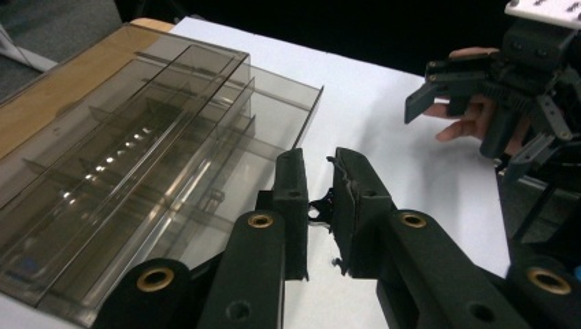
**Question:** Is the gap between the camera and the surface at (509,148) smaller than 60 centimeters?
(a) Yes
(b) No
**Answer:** (a)

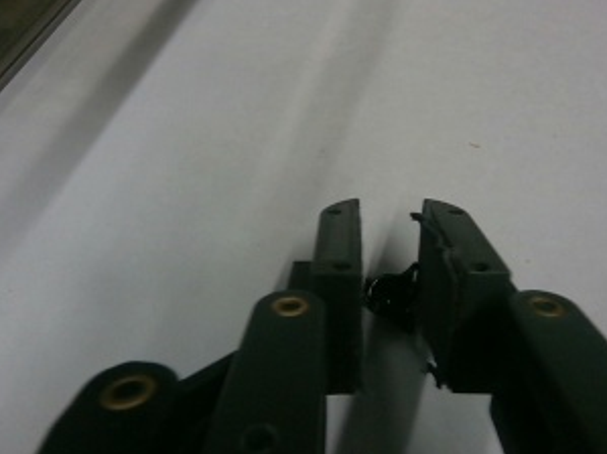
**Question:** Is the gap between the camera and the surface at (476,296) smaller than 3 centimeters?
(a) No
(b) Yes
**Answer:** (a)

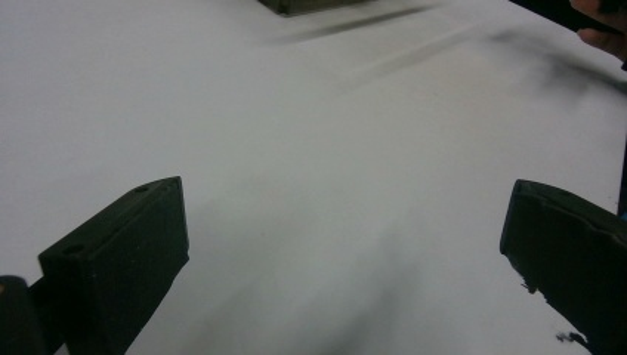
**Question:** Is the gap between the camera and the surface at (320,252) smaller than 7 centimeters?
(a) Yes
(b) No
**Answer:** (b)

